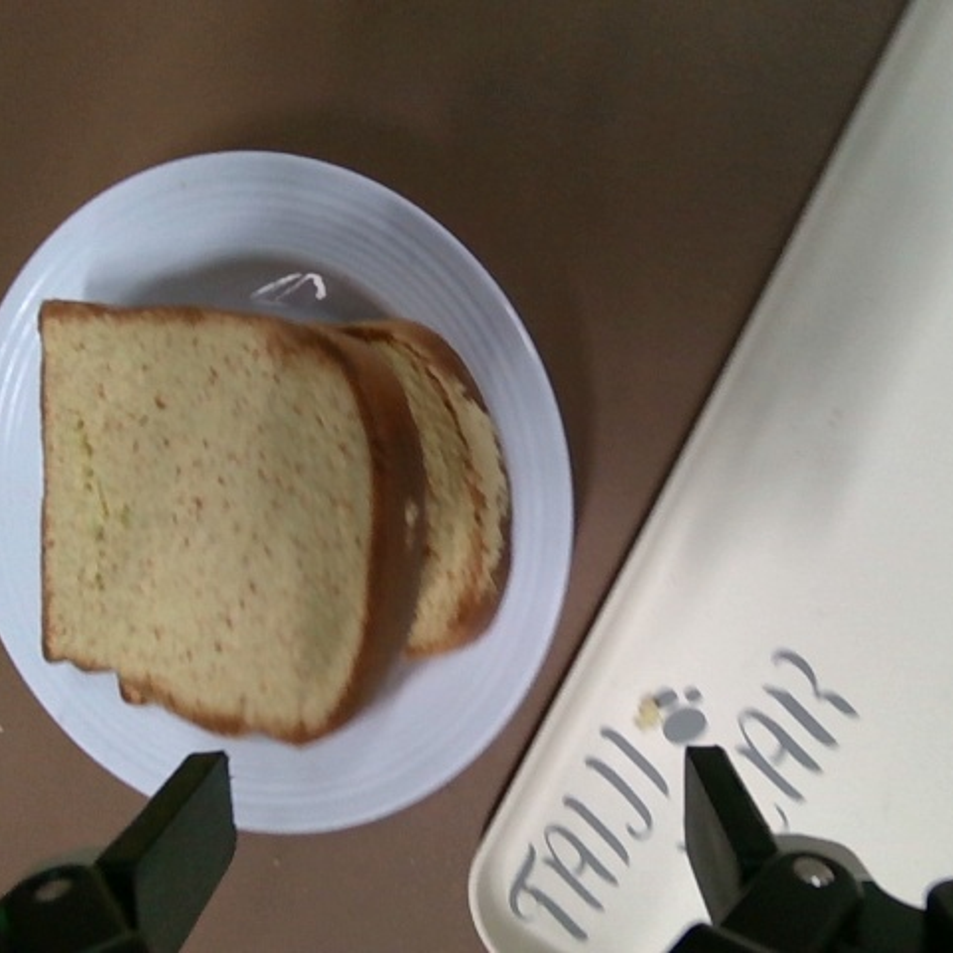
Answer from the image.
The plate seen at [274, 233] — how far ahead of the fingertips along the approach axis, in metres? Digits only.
0.093
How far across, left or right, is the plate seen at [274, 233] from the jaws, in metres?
0.062 left
